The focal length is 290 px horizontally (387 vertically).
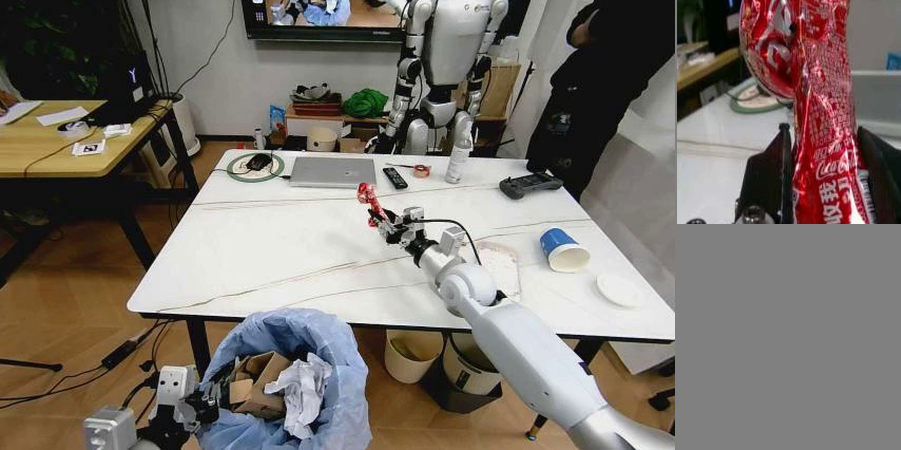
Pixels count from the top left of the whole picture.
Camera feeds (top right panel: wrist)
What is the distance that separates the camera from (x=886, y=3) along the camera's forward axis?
2.315 m

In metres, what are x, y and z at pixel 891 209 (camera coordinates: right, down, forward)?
(0.033, 0.024, 0.092)

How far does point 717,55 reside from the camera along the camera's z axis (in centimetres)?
150.1

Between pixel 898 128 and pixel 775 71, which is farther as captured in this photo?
pixel 898 128

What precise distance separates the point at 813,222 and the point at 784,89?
56 millimetres

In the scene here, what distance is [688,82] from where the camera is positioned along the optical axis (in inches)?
49.55

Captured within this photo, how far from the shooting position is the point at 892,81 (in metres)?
0.572

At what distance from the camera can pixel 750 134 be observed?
569 mm

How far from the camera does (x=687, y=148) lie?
1.930 feet

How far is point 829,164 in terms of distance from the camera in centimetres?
11.7

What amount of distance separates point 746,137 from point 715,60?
0.927m

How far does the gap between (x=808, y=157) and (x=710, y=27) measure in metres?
1.479

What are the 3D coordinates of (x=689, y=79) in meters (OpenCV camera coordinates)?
(-0.425, -0.103, 1.267)

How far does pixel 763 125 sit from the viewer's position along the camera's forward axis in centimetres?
59.3

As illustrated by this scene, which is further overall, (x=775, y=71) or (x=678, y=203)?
(x=678, y=203)

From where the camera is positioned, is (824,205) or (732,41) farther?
(732,41)

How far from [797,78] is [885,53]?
2.440 m
